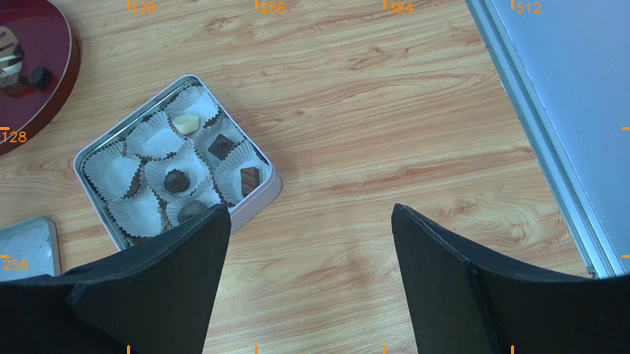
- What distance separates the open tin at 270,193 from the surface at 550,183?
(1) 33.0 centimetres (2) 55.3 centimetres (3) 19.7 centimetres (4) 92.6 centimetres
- (1)
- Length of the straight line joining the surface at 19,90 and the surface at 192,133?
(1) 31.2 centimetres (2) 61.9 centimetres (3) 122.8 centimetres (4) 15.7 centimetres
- (1)
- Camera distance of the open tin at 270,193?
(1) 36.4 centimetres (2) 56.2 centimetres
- (1)
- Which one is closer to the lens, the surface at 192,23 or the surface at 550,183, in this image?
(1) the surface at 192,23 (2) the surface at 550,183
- (2)
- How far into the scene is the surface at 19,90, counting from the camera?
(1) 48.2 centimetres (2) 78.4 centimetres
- (1)
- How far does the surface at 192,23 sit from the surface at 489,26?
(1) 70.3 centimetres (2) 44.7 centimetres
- (2)
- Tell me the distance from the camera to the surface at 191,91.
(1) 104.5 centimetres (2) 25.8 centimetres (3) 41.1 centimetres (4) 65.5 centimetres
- (3)
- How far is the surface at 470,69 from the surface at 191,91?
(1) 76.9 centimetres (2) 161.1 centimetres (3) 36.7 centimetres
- (3)
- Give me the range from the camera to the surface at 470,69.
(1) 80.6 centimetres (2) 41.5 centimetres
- (2)
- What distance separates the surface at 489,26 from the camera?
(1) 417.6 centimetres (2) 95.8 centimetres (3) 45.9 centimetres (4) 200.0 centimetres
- (3)
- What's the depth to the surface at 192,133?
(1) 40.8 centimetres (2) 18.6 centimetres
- (1)
